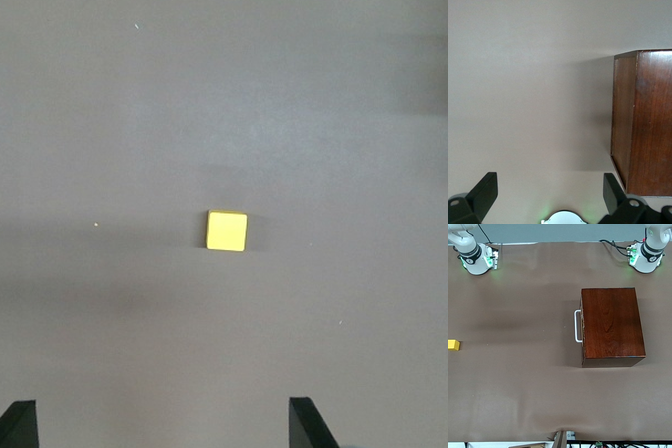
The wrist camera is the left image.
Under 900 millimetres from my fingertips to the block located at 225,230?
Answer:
Yes.
